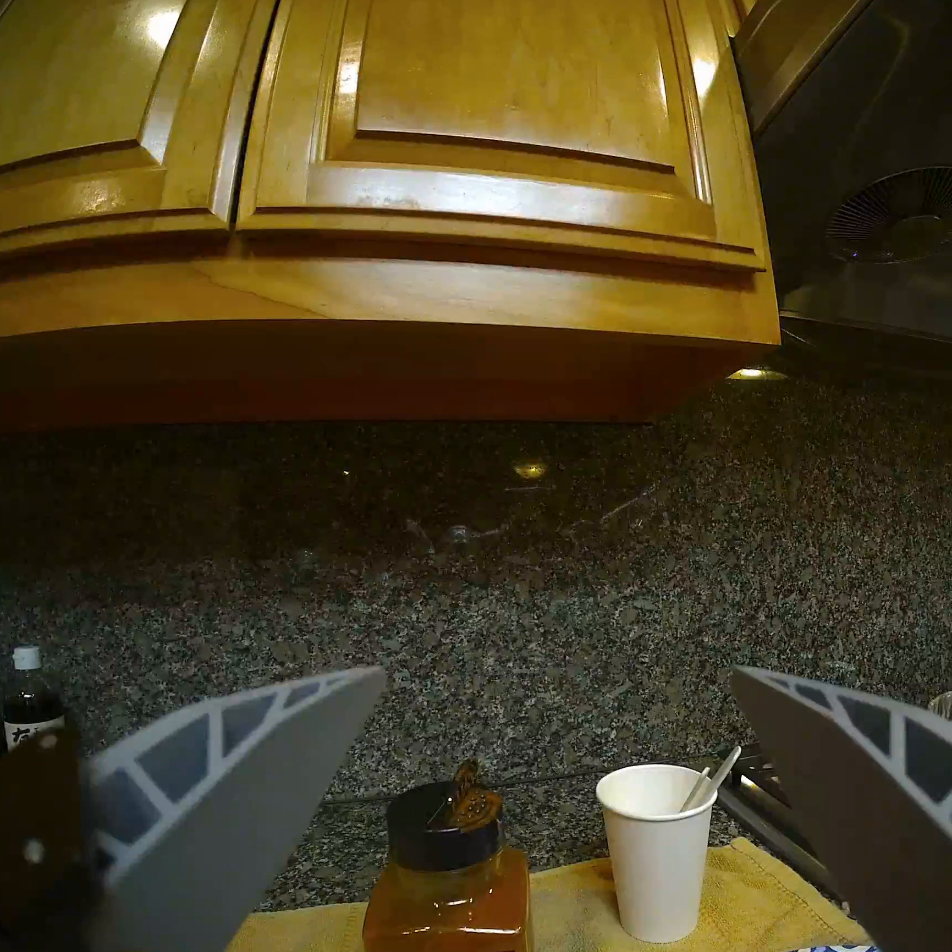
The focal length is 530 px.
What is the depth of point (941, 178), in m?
0.482
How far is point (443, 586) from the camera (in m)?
0.643
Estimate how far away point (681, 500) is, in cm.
72.3
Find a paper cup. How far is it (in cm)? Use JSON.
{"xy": [656, 841], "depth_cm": 34.2}
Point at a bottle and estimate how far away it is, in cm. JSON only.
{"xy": [446, 931], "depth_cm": 21.3}
